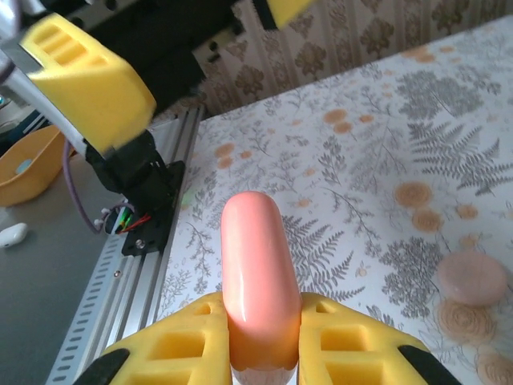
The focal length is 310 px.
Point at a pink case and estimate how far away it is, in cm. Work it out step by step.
Location: (255, 265)
Opposite edges: (222, 289), (297, 287)
Size in the image = sqrt((297 - 222)^2 + (289 - 287)^2) = 75 px
Actual size: about 2.0 cm
Depth = focal length * actual size / size in the image = 310 * 2.0 / 75 = 8.3 cm
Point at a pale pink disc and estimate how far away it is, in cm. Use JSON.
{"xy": [473, 277], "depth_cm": 25.7}
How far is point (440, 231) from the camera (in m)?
0.318
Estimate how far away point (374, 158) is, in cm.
42.5
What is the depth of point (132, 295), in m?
0.402
